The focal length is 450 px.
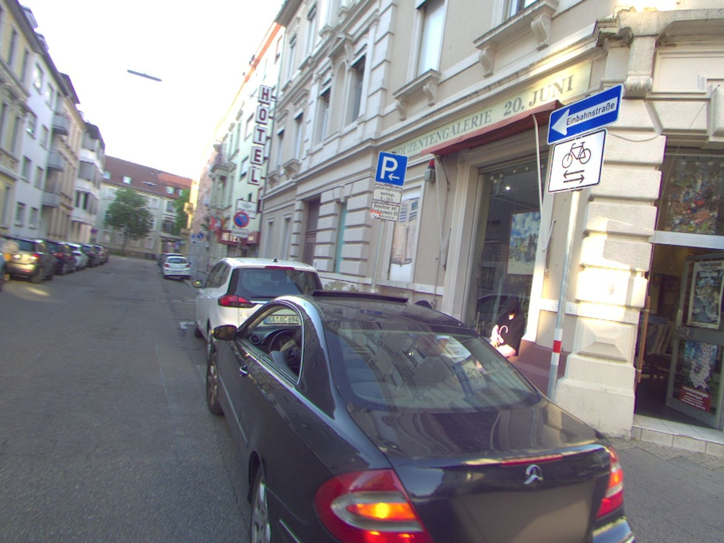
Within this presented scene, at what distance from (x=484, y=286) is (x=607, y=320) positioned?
299 cm

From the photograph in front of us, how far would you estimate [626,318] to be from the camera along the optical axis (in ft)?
16.7

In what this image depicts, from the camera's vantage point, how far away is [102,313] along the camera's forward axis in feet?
35.8

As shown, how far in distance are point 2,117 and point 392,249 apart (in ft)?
87.9

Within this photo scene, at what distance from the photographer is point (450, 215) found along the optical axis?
821cm

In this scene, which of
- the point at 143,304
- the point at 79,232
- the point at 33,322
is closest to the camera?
the point at 33,322

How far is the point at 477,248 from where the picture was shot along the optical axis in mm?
8056

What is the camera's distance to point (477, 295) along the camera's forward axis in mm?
8194

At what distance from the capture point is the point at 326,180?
14116 millimetres

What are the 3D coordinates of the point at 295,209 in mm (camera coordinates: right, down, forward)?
(-2434, -2211, 16900)

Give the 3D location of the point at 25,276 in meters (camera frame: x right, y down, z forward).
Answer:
(-11.33, 0.17, 15.80)

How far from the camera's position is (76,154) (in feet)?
145

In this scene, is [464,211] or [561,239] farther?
[464,211]

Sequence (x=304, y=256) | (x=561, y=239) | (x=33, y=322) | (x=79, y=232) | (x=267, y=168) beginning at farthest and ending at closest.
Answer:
1. (x=79, y=232)
2. (x=267, y=168)
3. (x=304, y=256)
4. (x=33, y=322)
5. (x=561, y=239)

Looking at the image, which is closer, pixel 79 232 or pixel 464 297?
pixel 464 297

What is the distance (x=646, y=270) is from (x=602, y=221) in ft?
2.45

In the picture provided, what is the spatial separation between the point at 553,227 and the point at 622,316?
1.44 metres

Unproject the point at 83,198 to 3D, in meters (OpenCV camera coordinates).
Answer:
(-27.52, -6.97, 46.31)

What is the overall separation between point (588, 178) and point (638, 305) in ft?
7.60

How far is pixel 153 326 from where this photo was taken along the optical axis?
1000 cm

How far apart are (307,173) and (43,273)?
998 cm

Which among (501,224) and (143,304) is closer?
(501,224)

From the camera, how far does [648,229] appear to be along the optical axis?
5.03m
